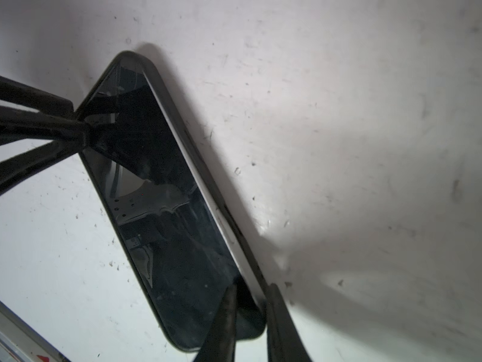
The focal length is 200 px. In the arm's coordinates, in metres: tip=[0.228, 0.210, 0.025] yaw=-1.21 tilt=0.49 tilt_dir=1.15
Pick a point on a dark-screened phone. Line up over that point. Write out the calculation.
Dark-screened phone: pixel (164, 204)
Where the gripper would land: (252, 288)
Offset right in the picture ≈ -0.050 m
Offset up in the picture ≈ 0.035 m
Picture right, in the arm's axes = (cos(yaw), sin(yaw)) = (cos(-1.21), sin(-1.21)) = (0.353, -0.936)
Picture up, in the arm's axes = (-sin(yaw), cos(yaw)) = (0.936, 0.353)
Move = offset right · picture right + offset up · picture up = -0.050 · (0.353, -0.936) + 0.035 · (0.936, 0.353) = (0.015, 0.059) m
Target = tip + move = (0.228, 0.210) + (0.015, 0.059) = (0.243, 0.269) m
Length of the move = √(0.015² + 0.059²) = 0.061 m
Already lined up (within 0.02 m)? 0.061 ≥ 0.02, so no
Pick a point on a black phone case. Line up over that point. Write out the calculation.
Black phone case: pixel (134, 56)
Where the gripper would land: (252, 288)
Offset right in the picture ≈ -0.059 m
Offset up in the picture ≈ 0.104 m
Picture right, in the arm's axes = (cos(yaw), sin(yaw)) = (cos(-1.21), sin(-1.21)) = (0.353, -0.936)
Picture up, in the arm's axes = (-sin(yaw), cos(yaw)) = (0.936, 0.353)
Move = offset right · picture right + offset up · picture up = -0.059 · (0.353, -0.936) + 0.104 · (0.936, 0.353) = (0.077, 0.092) m
Target = tip + move = (0.228, 0.210) + (0.077, 0.092) = (0.305, 0.302) m
Length of the move = √(0.077² + 0.092²) = 0.120 m
Already lined up (within 0.02 m)? 0.120 ≥ 0.02, so no
